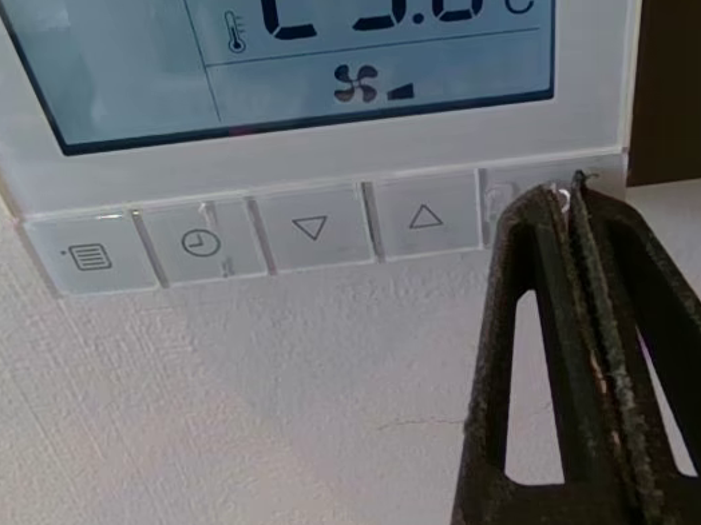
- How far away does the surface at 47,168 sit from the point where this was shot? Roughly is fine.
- It's about 5 in away.
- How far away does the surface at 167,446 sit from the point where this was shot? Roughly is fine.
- It's about 7 in away.
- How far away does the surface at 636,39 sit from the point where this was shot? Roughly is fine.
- It's about 4 in away.
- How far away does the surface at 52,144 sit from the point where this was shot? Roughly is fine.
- It's about 5 in away.
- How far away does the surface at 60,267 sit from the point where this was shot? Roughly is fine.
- It's about 5 in away.
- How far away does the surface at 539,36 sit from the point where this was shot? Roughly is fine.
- It's about 4 in away.
